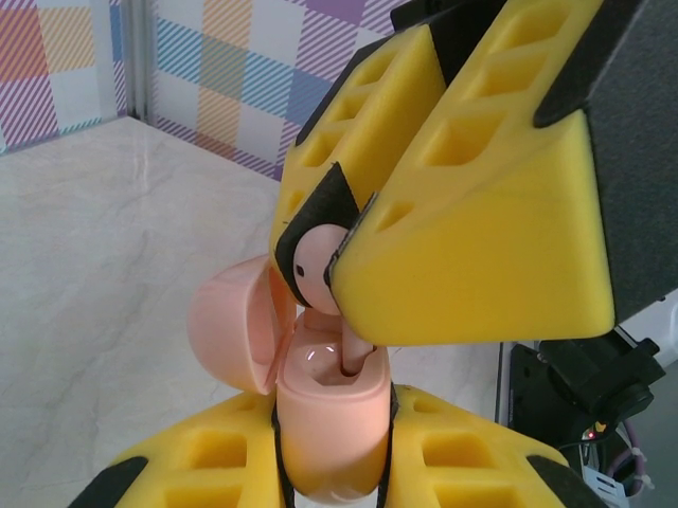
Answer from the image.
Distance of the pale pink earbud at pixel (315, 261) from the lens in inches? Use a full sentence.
The z-distance from the camera to the pale pink earbud at pixel (315, 261) is 2.8 inches.
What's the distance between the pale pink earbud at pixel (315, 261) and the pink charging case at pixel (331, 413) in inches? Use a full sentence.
The real-world distance between the pale pink earbud at pixel (315, 261) and the pink charging case at pixel (331, 413) is approximately 1.0 inches.
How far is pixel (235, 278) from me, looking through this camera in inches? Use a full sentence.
From the viewpoint of this photo, pixel (235, 278) is 2.8 inches away.
